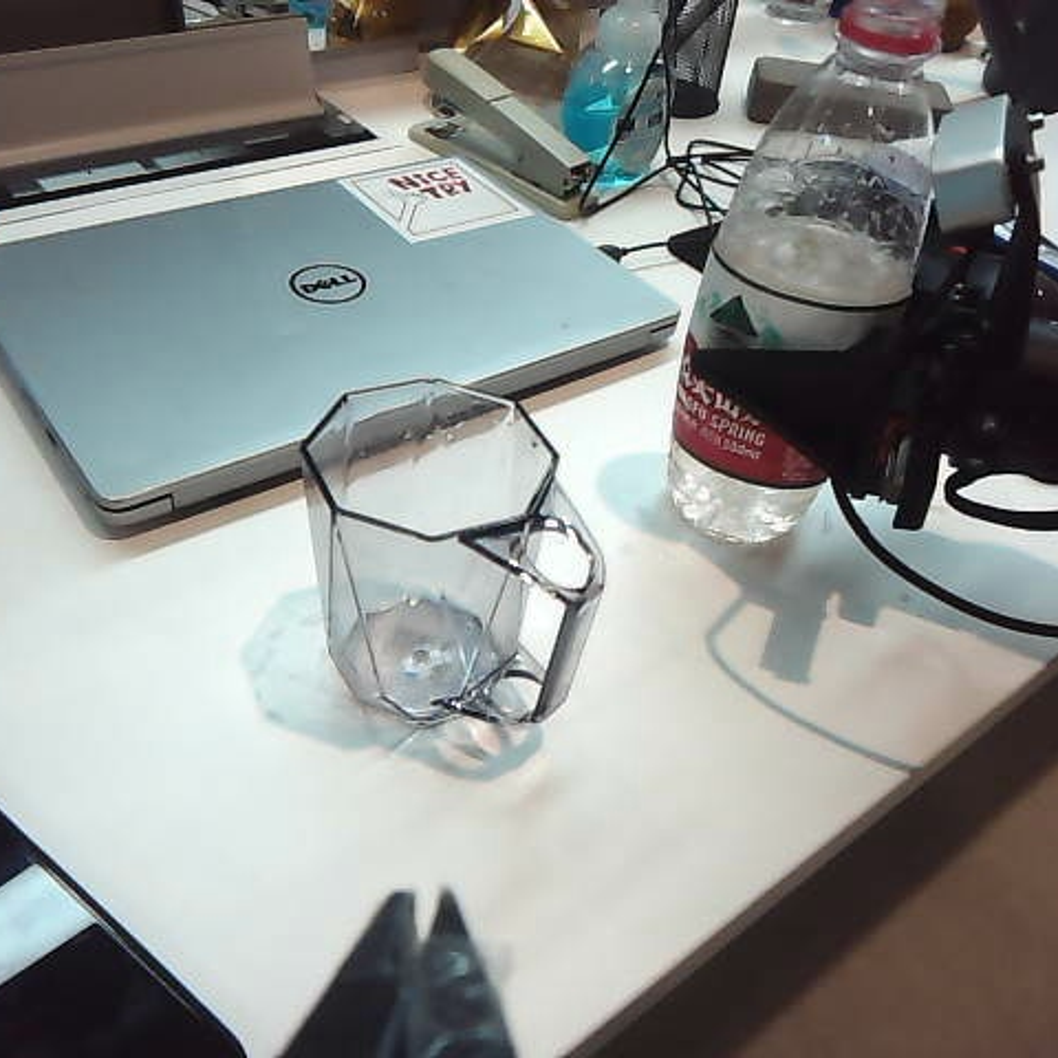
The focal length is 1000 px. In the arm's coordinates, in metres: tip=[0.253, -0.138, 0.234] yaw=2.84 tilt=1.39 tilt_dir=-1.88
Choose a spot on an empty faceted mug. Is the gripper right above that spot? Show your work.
Empty faceted mug: pixel (446, 552)
Going straight down, the gripper lands: below the picture
Gap right in the picture ≈ -0.010 m
Gap up in the picture ≈ 0.174 m
Picture right, in the arm's axes = (cos(yaw), sin(yaw)) = (cos(2.84), sin(2.84)) = (-0.955, 0.297)
Picture up, in the arm's axes = (-sin(yaw), cos(yaw)) = (-0.297, -0.955)
Move = gap right × picture right + gap up × picture up = -0.010 × (-0.955, 0.297) + 0.174 × (-0.297, -0.955) = (-0.042, -0.169) m
New position = tip + move = (0.253, -0.138) + (-0.042, -0.169) = (0.211, -0.307) m
Distance to move = √((-0.042)² + (-0.169)²) = 0.174 m
Lined up (within 0.02 m)? 0.174 ≥ 0.02, so no
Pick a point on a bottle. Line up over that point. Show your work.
Bottle: pixel (810, 221)
Going straight down, the gripper lands: below the picture
Gap right in the picture ≈ 0.106 m
Gap up in the picture ≈ 0.282 m
Picture right, in the arm's axes = (cos(yaw), sin(yaw)) = (cos(2.84), sin(2.84)) = (-0.955, 0.297)
Picture up, in the arm's axes = (-sin(yaw), cos(yaw)) = (-0.297, -0.955)
Move = gap right × picture right + gap up × picture up = 0.106 × (-0.955, 0.297) + 0.282 × (-0.297, -0.955) = (-0.185, -0.238) m
New position = tip + move = (0.253, -0.138) + (-0.185, -0.238) = (0.068, -0.376) m
Distance to move = √((-0.185)² + (-0.238)²) = 0.301 m
Lined up before moving (within 0.02 m)? 0.301 ≥ 0.02, so no
